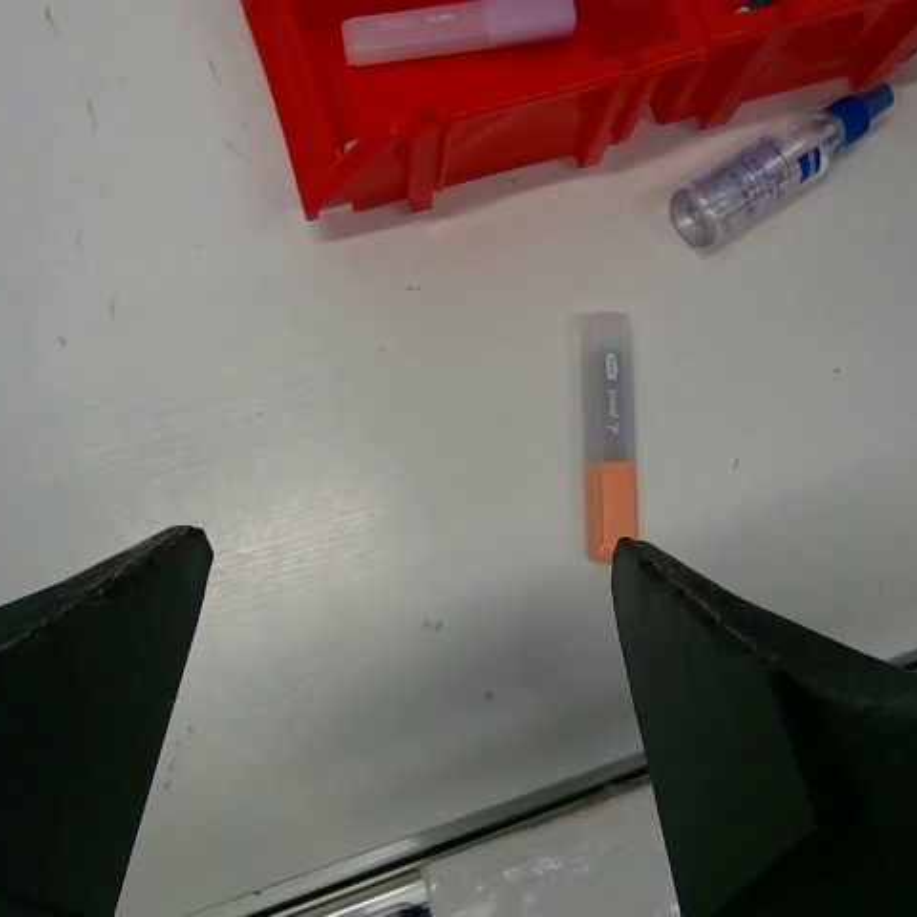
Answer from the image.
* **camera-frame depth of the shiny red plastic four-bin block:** 29.6 centimeters.
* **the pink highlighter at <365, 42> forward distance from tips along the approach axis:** 31.3 centimeters.
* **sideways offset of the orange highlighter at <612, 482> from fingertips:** Right 8.5 centimeters.
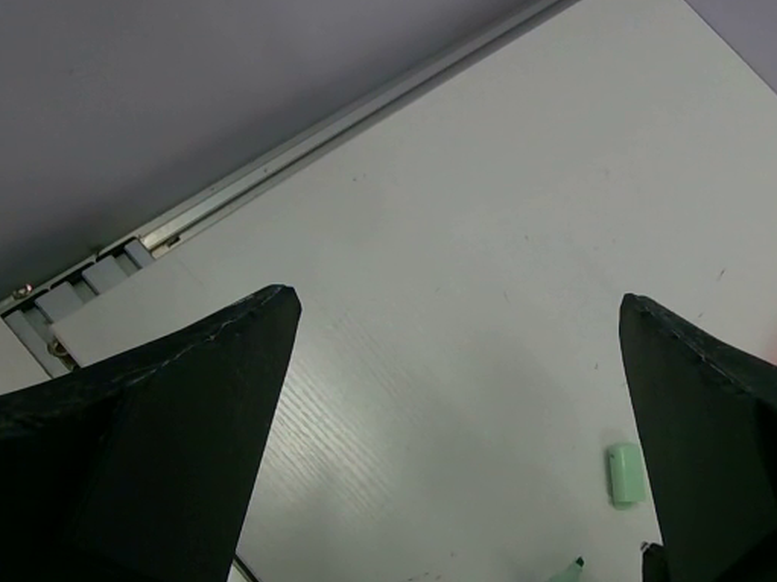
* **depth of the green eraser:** 42.6 centimeters.
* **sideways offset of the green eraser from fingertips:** Right 11.1 centimeters.
